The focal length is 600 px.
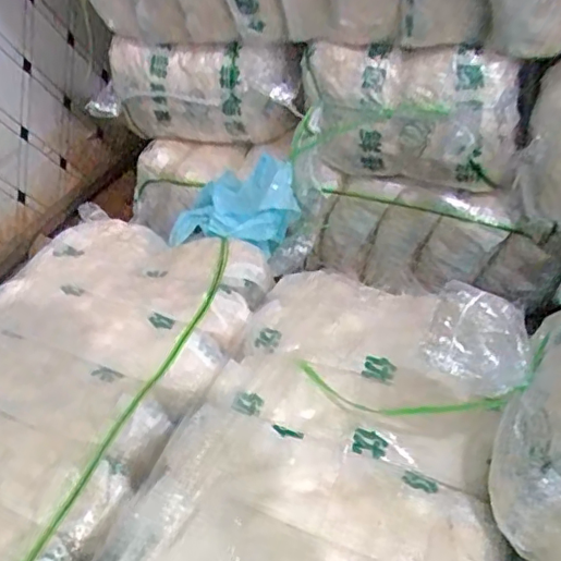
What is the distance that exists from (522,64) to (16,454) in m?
0.633

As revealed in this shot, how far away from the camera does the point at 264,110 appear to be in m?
0.782

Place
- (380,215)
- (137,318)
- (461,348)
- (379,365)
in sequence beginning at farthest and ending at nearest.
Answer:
(380,215), (137,318), (379,365), (461,348)

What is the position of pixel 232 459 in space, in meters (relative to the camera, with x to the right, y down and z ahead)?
(-0.038, 0.143, 0.484)

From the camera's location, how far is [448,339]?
0.363 metres

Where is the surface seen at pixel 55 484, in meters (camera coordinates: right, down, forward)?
(-0.178, 0.161, 0.477)

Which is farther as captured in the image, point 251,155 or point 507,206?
point 251,155

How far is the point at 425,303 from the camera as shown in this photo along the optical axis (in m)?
0.595

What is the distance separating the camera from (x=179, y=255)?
68.1 cm

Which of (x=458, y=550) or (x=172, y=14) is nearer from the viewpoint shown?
(x=458, y=550)

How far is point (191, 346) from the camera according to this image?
0.579m

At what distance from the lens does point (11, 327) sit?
600mm

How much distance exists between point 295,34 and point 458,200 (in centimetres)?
28.4

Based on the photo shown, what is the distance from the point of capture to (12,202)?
3.430ft

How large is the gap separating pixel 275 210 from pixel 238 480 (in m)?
0.350

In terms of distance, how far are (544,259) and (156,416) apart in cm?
48.3

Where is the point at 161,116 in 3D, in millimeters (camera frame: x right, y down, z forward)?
(-163, -226, 831)

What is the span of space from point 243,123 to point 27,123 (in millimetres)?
455

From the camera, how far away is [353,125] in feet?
2.267

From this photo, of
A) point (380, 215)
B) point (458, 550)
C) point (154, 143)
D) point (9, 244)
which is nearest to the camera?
point (458, 550)

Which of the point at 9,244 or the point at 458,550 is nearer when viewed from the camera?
the point at 458,550

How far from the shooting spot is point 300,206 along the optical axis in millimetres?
761

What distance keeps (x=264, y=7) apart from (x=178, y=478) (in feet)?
1.690
